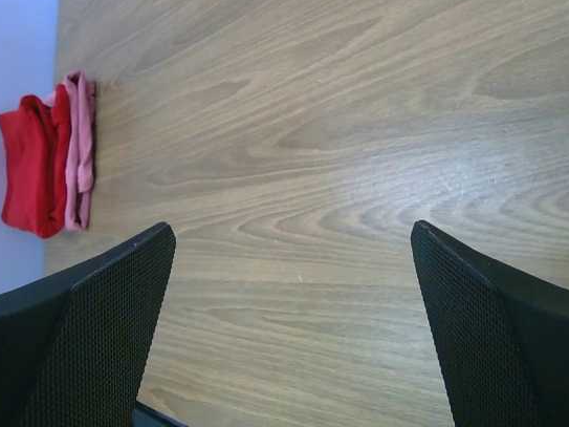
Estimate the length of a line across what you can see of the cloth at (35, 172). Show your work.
True size ≈ 19.8 cm
Endpoints: (33, 95), (38, 235)
Apparent size = √((38 - 33)² + (235 - 95)²) = 140 px
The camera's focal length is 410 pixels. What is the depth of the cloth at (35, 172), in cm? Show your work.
Distance = focal length × true size / apparent size = 410 × 19.8 / 140 = 58.0 cm
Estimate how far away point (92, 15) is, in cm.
64.0
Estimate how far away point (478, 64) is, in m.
0.234
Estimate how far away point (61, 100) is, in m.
0.571
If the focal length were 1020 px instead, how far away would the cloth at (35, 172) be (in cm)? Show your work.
Distance = focal length × true size / apparent size = 1020 × 19.8 / 140 = 144.3 cm
